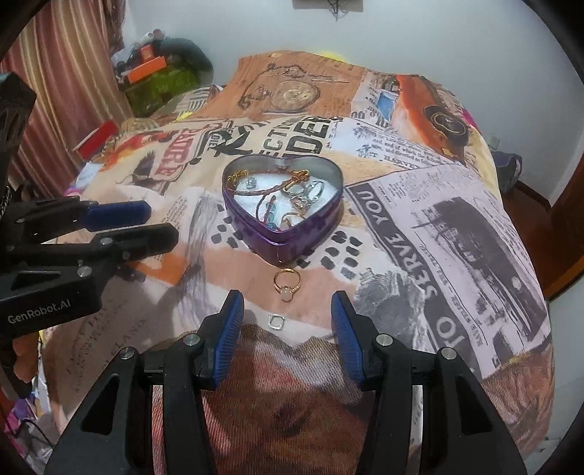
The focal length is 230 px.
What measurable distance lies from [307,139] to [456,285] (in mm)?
223

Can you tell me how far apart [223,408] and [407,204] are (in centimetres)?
22.1

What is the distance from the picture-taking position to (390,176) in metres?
0.216

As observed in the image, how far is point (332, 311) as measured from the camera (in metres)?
0.117

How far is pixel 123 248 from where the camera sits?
0.301ft

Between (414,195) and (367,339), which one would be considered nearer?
(367,339)

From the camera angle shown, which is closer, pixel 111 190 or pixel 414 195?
pixel 414 195

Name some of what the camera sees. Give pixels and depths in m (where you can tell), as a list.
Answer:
- small silver ring [275, 322]
- bedspread [438, 219]: 0.179 m
- gold ring [287, 283]
- purple heart-shaped tin [307, 234]: 0.153 m

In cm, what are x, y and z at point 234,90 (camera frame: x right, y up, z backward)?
(-14.4, 43.5, -53.2)

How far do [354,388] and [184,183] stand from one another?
250 mm

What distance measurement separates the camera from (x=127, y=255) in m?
0.093

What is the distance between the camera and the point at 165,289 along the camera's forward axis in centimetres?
14.1

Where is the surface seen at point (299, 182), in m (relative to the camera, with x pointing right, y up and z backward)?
(0.012, 0.049, -0.183)

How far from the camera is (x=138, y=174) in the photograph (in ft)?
0.843

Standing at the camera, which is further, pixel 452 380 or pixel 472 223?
pixel 472 223

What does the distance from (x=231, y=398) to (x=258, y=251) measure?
0.330 feet

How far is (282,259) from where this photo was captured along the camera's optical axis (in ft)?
0.512

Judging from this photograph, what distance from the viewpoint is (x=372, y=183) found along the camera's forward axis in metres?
0.213
